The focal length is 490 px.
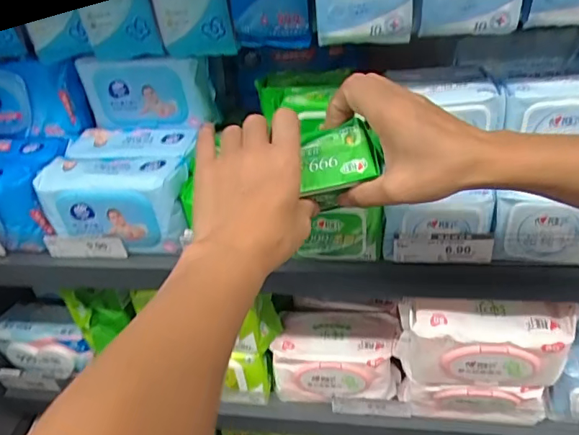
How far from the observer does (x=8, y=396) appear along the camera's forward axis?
2.539 ft

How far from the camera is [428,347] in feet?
1.891

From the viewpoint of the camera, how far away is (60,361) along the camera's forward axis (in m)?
0.744

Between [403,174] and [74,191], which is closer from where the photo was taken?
[403,174]

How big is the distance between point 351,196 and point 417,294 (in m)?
0.190

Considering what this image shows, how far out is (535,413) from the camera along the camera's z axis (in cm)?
64.4

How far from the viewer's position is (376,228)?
20.33 inches

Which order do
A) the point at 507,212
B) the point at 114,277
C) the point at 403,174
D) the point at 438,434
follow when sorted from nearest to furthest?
the point at 403,174
the point at 507,212
the point at 114,277
the point at 438,434

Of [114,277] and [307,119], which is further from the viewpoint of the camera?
[114,277]

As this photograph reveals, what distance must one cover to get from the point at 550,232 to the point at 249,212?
0.327m

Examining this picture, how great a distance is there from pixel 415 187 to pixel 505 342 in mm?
274

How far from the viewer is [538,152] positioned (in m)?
0.350

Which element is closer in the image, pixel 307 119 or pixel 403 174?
pixel 403 174

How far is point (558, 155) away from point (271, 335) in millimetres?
442

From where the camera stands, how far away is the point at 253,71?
714mm

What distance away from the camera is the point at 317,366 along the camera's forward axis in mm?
663

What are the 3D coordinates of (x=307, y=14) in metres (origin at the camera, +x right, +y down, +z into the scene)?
(0.018, -0.195, 0.474)

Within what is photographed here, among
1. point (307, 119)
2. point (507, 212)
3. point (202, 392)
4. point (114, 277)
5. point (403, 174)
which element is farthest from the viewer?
point (114, 277)

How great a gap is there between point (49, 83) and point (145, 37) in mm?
144

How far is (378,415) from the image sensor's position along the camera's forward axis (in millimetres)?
682

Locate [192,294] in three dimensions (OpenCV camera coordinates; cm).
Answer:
(-5.5, 4.4, 27.9)

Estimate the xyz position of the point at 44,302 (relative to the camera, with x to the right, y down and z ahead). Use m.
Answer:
(-0.394, 0.136, 0.791)

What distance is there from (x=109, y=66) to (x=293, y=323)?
0.422 metres
